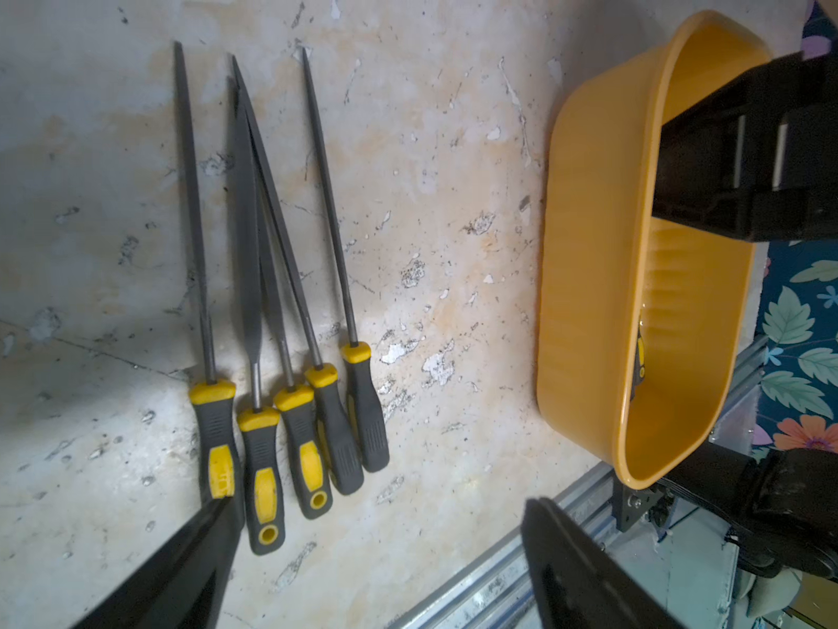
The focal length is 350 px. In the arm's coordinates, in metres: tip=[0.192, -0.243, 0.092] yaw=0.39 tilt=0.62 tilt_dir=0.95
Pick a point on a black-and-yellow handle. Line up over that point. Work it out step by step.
Black-and-yellow handle: at (296, 400)
Going straight down, the gripper lands at: (305, 416)
Gap right in the picture ≈ -0.004 m
Gap up in the picture ≈ 0.007 m
Picture right, in the arm's axes = (cos(yaw), sin(yaw)) = (cos(0.39), sin(0.39)) = (0.925, 0.380)
Picture up, in the arm's axes = (-sin(yaw), cos(yaw)) = (-0.380, 0.925)
Move = gap right × picture right + gap up × picture up = -0.004 × (0.925, 0.380) + 0.007 × (-0.380, 0.925) = (-0.006, 0.005) m
Target = tip + move = (0.192, -0.243) + (-0.006, 0.005) = (0.186, -0.238) m
Distance to move = √((-0.006)² + 0.005²) = 0.008 m
Lined up to begin with (within 0.02 m)? 0.008 < 0.02, so yes
